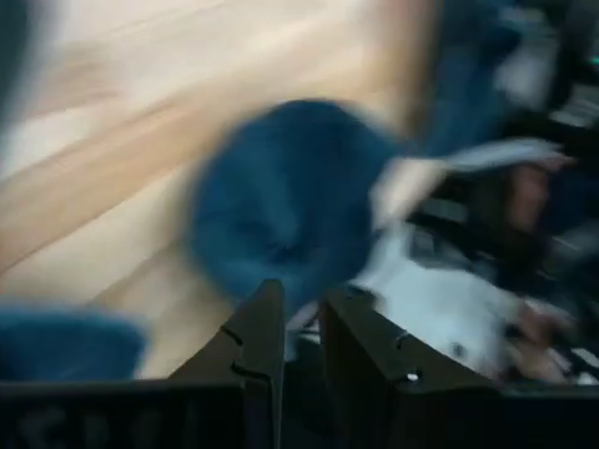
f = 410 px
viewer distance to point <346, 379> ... 8.2 cm
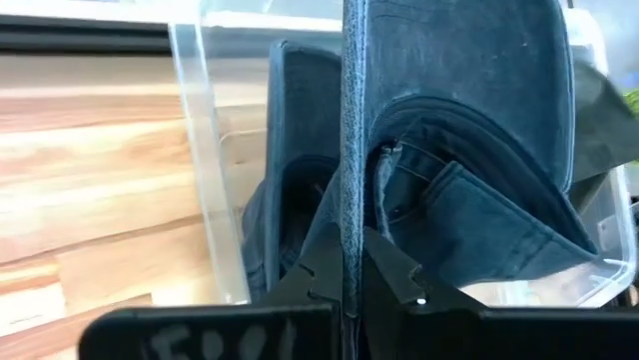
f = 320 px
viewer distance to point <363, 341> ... 8.6 cm
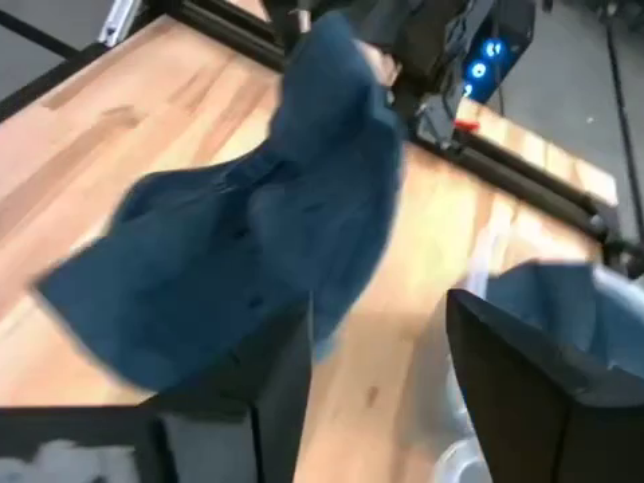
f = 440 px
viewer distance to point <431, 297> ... 48.8 cm
